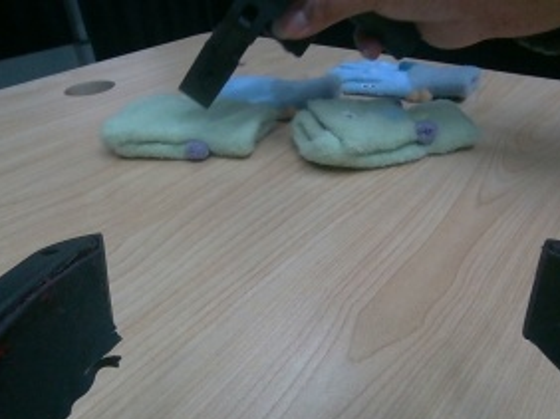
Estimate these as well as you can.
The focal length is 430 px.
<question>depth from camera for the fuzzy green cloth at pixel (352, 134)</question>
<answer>Approximately 25.7 cm.</answer>
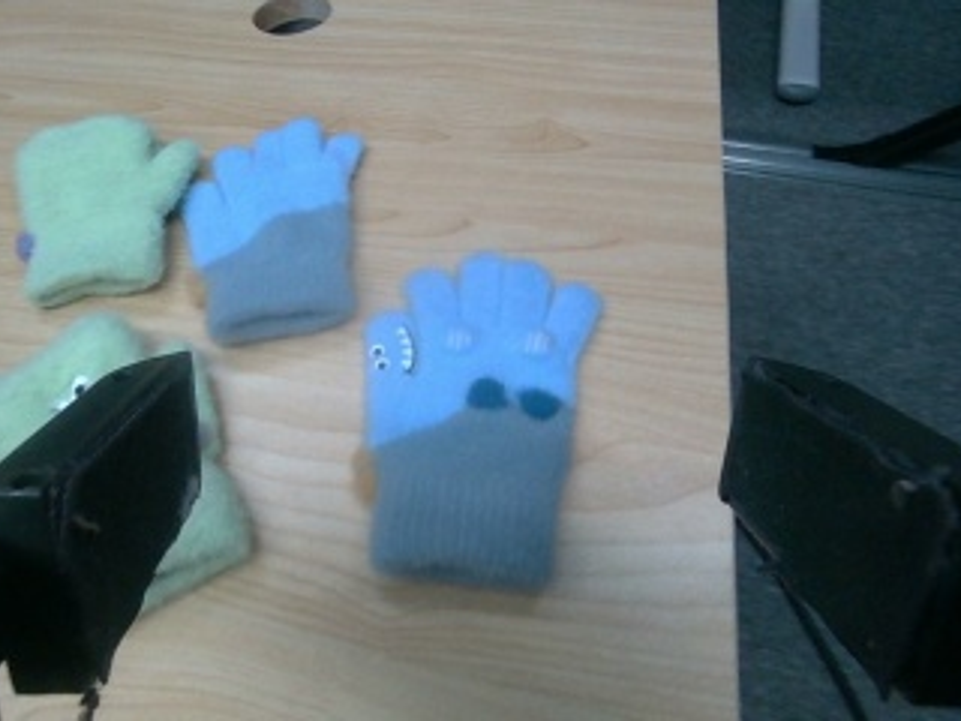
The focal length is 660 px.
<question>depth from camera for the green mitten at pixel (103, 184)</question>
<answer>Approximately 29.5 cm.</answer>
